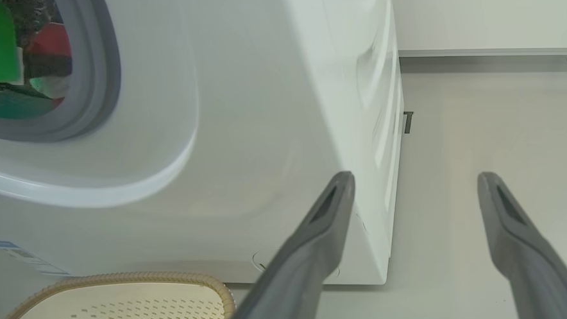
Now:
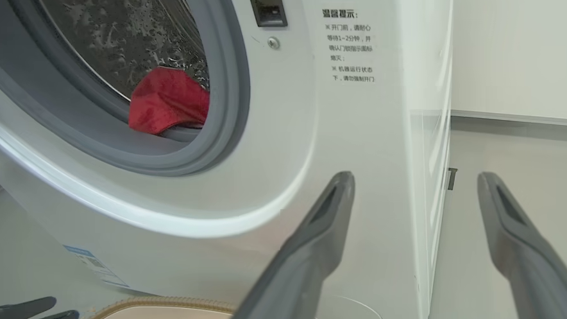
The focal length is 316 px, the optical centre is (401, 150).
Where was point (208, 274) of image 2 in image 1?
[141, 247]
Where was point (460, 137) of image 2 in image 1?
[413, 79]
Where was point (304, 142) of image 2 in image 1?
[191, 73]
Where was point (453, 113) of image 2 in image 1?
[402, 53]
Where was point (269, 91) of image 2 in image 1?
[129, 10]
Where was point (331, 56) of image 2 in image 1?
out of view
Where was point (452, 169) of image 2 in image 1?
[408, 113]
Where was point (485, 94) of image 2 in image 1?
[435, 29]
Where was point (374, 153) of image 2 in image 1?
[270, 73]
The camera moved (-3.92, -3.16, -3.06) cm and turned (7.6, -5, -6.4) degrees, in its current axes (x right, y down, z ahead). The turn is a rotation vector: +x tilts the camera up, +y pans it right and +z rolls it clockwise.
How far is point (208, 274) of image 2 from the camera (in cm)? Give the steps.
In image 1: (141, 247)
Lens distortion: too large to triangulate
Depth ≈ 40.9 cm
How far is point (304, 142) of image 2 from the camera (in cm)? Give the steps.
In image 1: (191, 73)
Lens distortion: small
Without the rotation = (191, 73) rotated by (-7.6, 5, 6.4) degrees = (240, 99)
Parallax in x = 240 - 304 = -64 px
Pixels from centre = 240 - 401 = -161 px
Depth = (focal length · move right - pixels from centre · move ahead) / parallax = (316 · (-3.92) - (-161) · (-3.06)) / (-64) = (-1238.72 - 492.66) / (-64) = -1731.38 / (-64) = 27.1 cm
